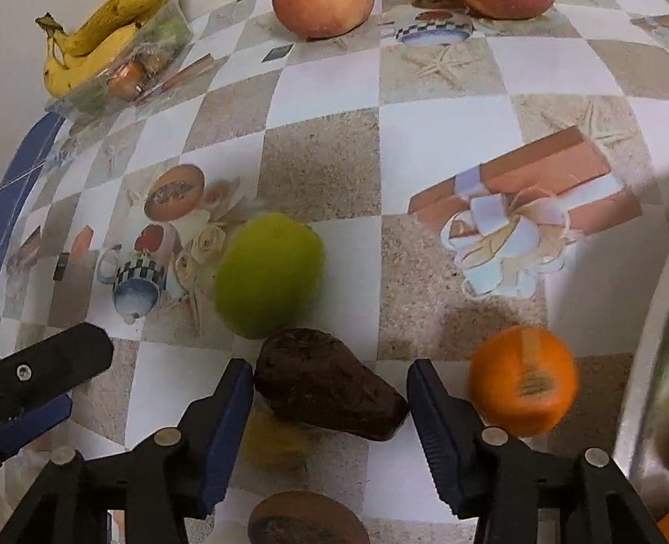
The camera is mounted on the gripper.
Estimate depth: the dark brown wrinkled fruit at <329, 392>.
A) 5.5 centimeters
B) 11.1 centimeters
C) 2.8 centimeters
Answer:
B
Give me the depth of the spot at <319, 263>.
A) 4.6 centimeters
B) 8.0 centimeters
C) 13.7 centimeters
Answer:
C
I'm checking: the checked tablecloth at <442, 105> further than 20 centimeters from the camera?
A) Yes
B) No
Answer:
B
